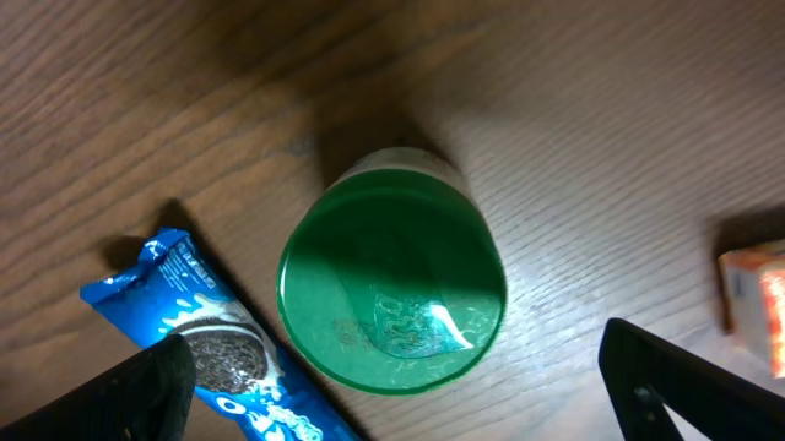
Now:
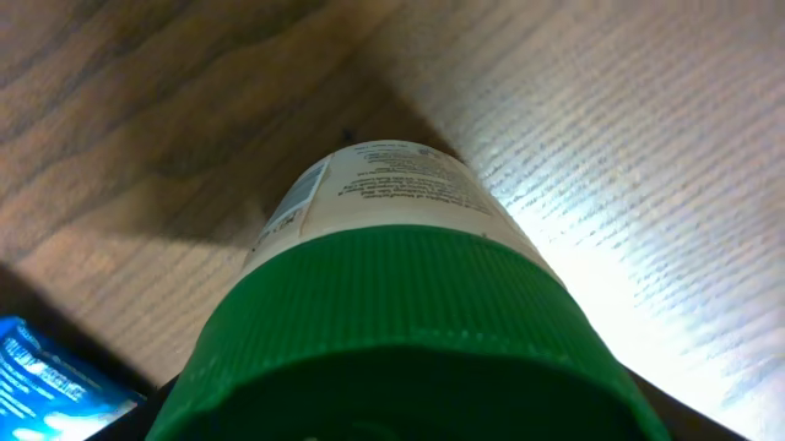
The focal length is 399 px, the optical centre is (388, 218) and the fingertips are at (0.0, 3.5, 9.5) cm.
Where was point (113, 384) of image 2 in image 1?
[228, 287]
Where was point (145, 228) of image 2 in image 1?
[268, 185]
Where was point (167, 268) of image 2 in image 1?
[275, 213]
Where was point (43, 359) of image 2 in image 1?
[197, 259]
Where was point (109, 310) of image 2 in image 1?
[233, 239]
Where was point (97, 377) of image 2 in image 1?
[221, 281]
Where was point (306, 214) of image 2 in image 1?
[363, 166]
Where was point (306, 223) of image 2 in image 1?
[363, 168]
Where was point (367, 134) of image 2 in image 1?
[411, 141]
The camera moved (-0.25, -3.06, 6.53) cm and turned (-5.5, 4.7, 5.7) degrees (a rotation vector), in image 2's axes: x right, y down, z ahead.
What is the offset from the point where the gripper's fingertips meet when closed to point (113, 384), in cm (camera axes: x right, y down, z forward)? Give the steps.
Match in image 1: (228, 287)
Lens distortion: small
With the camera's turn undone = (228, 287) rotated by (5.5, -4.7, -5.7) degrees = (197, 267)
Shift in y = 267 - 384 = -117 px
Pixels from centre = 267 - 218 = 49 px
Depth = (focal length * move down - pixels from centre * move ahead) / shift = (399 * (-3.06) - 49 * 6.53) / (-117) = (-1220.94 - 319.97) / (-117) = -1540.91 / (-117) = 13.2 cm
Right of the camera = (x - centre x) * depth / focal length = (113 - 388) * 13.2 / 399 = -9.1 cm
Down from the camera = (y - centre y) * depth / focal length = (384 - 218) * 13.2 / 399 = 5.5 cm
From the fingertips = (right, down, depth) - fingertips = (-9.1, 5.5, 13.2) - (0.0, 3.5, 9.5) = (-9.1, 2.0, 3.7) cm
If I closed now, would that point be between the fingertips? no
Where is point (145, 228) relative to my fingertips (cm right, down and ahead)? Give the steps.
Match in image 1: (268, 185)
Lens distortion: small
With the camera's turn undone = (268, 185) rotated by (5.5, -4.7, -5.7) degrees = (225, 159)
Shift in x = 225 - 145 = 80 px
Pixels from centre = 225 - 388 = -163 px
Depth = (focal length * move right - pixels from centre * move ahead) / shift = (399 * (-0.25) - (-163) * 6.53) / 80 = (-99.75 - (-1064.39)) / 80 = 964.64 / 80 = 12.1 cm
Right of the camera = (x - centre x) * depth / focal length = (145 - 388) * 12.1 / 399 = -7.4 cm
Down from the camera = (y - centre y) * depth / focal length = (228 - 218) * 12.1 / 399 = 0.3 cm
From the fingertips = (right, down, depth) - fingertips = (-7.4, 0.3, 12.1) - (0.0, 3.5, 9.5) = (-7.4, -3.2, 2.6) cm
If I closed now, would that point be between the fingertips? no
